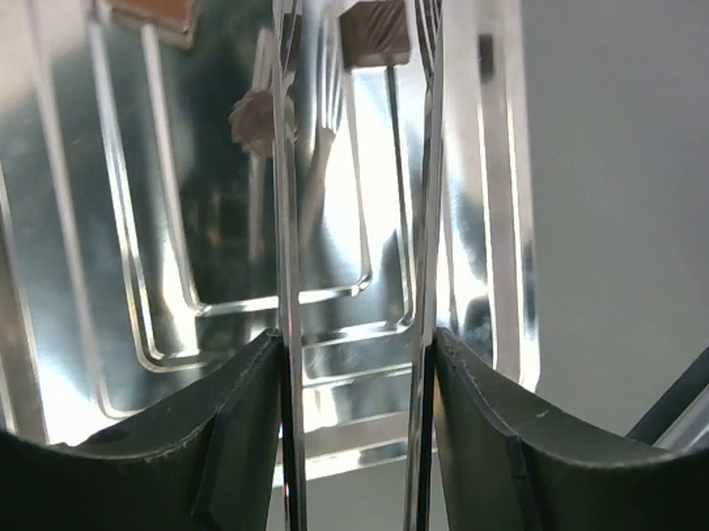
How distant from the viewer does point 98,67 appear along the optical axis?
214mm

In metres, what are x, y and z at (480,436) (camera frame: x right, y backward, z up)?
(0.021, -0.086, -0.029)

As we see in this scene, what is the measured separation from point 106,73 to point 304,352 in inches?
5.92

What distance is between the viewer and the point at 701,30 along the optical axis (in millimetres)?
284

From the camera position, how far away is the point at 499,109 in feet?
0.841

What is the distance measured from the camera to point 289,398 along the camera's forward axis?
0.464ft

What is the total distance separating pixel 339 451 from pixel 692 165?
25.5 cm

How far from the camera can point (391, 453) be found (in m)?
0.257

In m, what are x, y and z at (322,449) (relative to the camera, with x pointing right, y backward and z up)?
(-0.016, -0.250, -0.091)

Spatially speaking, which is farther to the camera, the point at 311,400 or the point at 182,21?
the point at 311,400

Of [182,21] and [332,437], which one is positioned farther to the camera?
[332,437]

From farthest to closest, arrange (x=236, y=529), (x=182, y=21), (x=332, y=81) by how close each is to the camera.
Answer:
1. (x=332, y=81)
2. (x=182, y=21)
3. (x=236, y=529)

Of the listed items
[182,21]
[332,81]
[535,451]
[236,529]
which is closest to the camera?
[535,451]

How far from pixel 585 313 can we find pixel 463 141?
0.119 m

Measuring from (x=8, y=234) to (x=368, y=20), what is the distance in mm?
184

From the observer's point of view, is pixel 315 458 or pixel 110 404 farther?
pixel 315 458

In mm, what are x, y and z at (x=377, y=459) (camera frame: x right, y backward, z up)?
(12, -255, -98)

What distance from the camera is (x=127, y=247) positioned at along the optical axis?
224 millimetres

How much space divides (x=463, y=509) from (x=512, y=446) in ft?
0.126

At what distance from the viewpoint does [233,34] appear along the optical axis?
226 millimetres

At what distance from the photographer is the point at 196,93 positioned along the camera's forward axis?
225 mm

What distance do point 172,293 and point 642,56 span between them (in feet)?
0.899

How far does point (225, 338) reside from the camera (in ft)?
0.779
